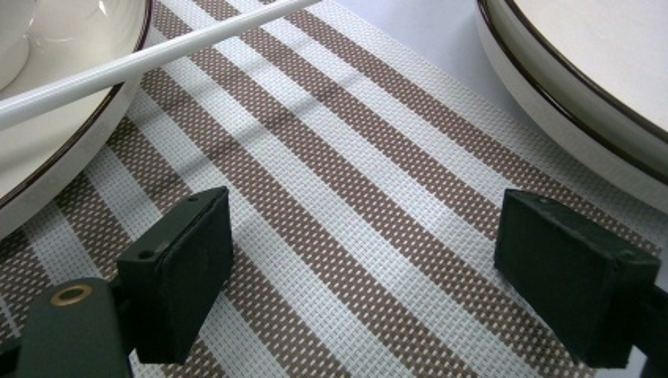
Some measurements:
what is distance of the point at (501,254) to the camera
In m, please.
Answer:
0.091 m.
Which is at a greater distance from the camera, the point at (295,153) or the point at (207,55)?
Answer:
The point at (207,55).
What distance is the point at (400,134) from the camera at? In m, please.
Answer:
0.123 m.
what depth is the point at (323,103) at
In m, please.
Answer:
0.130 m.
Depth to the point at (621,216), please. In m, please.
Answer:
0.109 m.
